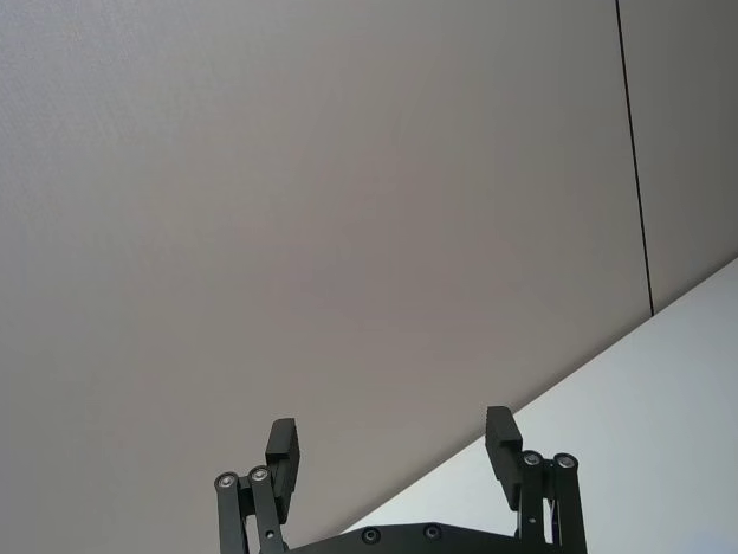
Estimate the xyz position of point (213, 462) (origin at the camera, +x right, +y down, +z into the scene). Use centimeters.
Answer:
(-11.6, 13.8, 34.2)

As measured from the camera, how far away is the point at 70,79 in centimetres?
25.1

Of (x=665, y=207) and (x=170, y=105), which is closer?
(x=170, y=105)

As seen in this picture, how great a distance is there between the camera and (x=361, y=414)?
39.9cm

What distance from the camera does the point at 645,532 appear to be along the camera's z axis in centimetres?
30.8

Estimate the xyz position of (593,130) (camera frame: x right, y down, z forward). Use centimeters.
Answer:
(22.5, -14.6, 46.6)

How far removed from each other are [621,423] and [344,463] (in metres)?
0.24

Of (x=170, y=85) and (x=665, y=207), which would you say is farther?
(x=665, y=207)

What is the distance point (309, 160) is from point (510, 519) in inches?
11.58

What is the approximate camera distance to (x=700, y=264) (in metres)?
0.62

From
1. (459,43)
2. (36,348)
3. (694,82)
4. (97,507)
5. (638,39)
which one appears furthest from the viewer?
(694,82)

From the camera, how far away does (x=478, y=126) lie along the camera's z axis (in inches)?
15.46

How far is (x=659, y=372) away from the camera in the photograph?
0.44 meters

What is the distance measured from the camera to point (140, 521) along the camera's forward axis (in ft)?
1.06

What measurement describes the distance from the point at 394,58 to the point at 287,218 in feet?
0.47

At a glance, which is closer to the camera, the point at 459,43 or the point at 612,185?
the point at 459,43

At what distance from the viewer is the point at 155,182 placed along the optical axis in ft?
0.93

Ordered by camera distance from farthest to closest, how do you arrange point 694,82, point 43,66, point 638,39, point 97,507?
point 694,82
point 638,39
point 97,507
point 43,66

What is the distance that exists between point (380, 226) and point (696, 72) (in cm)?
44.2

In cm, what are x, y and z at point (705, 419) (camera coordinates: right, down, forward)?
(27.7, 11.7, 38.1)

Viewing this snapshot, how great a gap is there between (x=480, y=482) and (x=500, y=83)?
0.33 meters

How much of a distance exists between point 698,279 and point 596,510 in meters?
0.44

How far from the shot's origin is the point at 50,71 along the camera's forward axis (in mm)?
246
